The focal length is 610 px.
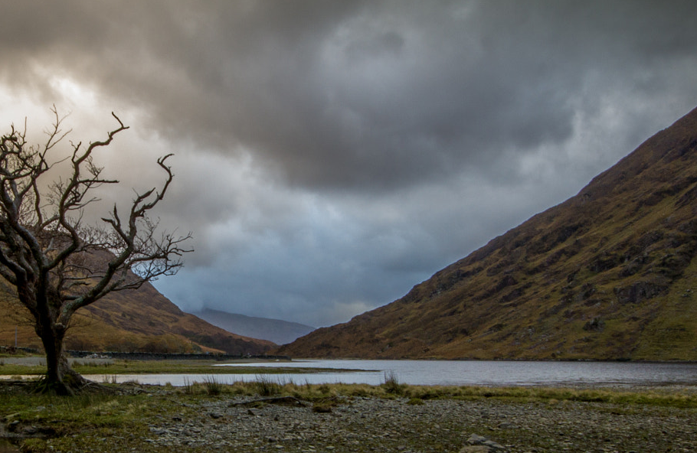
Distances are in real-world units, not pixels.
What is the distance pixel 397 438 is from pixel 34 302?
17679mm

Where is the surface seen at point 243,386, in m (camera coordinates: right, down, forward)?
(-5.98, 9.08, 32.97)

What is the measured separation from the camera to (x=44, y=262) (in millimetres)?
24007

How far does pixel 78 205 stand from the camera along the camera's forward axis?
89.9 feet

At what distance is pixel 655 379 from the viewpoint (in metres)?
77.5

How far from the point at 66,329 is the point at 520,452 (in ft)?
65.0

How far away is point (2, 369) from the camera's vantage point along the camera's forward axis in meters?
44.9

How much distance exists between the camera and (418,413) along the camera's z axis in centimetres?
2543

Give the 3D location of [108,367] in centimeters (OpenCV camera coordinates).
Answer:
(-2827, 1655, 6580)

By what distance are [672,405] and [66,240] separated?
3130 cm

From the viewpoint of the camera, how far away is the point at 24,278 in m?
25.2

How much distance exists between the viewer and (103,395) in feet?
82.4

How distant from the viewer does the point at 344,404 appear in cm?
2802

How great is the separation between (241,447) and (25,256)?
54.2 feet

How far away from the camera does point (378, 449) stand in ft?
53.2

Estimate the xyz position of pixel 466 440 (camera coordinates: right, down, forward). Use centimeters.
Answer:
(321, 634, 1833)
